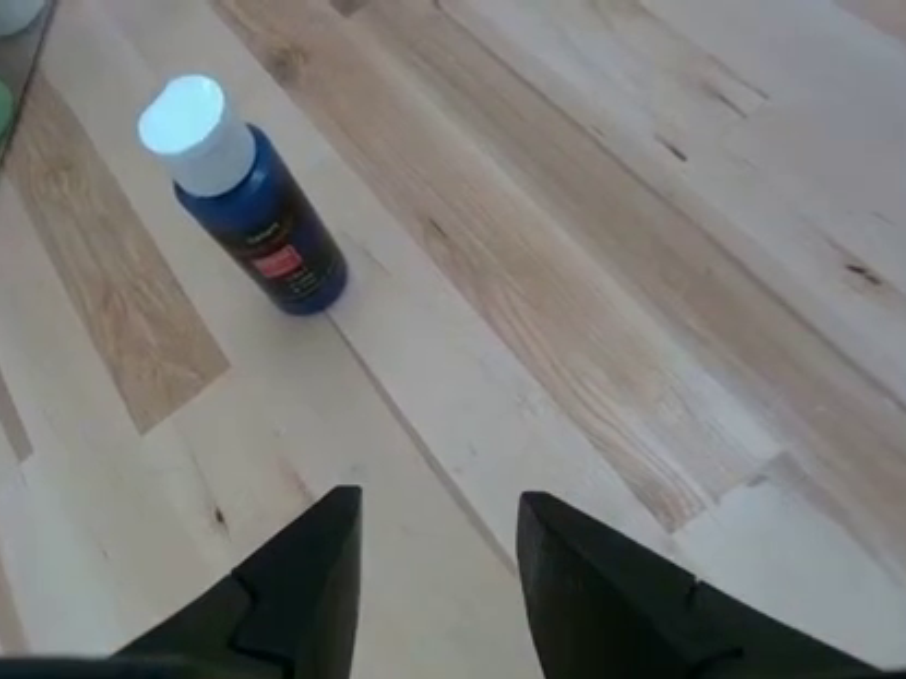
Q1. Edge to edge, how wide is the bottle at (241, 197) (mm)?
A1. Roughly 31 millimeters.

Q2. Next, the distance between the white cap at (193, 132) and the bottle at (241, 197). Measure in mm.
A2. Roughly 25 millimeters.

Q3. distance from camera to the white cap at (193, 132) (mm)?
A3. Roughly 192 millimeters.

